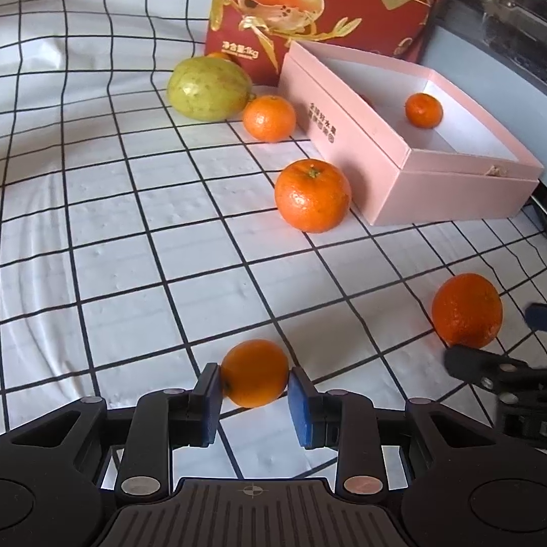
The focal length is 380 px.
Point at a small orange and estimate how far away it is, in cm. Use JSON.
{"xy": [254, 370], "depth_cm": 14.1}
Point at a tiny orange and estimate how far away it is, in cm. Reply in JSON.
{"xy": [422, 110], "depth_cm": 36.3}
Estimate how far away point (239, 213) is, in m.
0.240
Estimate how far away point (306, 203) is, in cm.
21.3
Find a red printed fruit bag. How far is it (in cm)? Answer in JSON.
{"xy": [366, 1], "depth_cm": 29.1}
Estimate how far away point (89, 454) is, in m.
0.073
